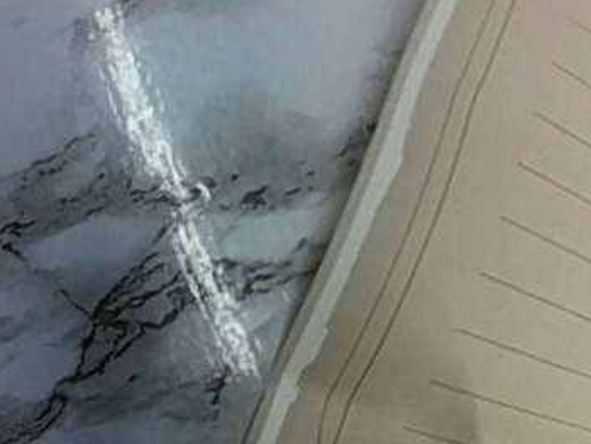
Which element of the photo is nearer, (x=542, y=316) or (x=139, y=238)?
(x=139, y=238)

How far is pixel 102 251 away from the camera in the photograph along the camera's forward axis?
100mm

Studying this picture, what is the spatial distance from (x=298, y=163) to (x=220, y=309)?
0.032 metres

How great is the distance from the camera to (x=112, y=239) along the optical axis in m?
0.101

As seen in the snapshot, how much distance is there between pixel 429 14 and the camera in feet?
0.391

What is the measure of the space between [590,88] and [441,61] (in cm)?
4.6

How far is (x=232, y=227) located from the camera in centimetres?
10.7

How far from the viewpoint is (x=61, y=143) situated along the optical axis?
0.322ft

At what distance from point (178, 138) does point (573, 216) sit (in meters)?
0.095

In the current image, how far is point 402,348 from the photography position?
11.6 centimetres

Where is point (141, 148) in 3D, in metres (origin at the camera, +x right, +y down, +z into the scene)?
(-0.028, -0.013, 0.102)

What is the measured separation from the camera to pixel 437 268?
119 mm

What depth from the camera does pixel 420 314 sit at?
11.7 centimetres

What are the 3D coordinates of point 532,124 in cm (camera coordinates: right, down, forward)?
(5.6, -2.3, 12.7)

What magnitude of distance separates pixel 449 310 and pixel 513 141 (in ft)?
0.138

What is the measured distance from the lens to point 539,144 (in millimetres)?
127

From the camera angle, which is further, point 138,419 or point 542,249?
point 542,249

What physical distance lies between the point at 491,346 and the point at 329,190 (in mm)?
52

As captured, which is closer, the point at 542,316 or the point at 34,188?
the point at 34,188

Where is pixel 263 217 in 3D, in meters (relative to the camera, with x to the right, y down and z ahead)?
(-0.006, -0.001, 0.109)

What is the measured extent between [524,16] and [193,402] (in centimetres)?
11.6
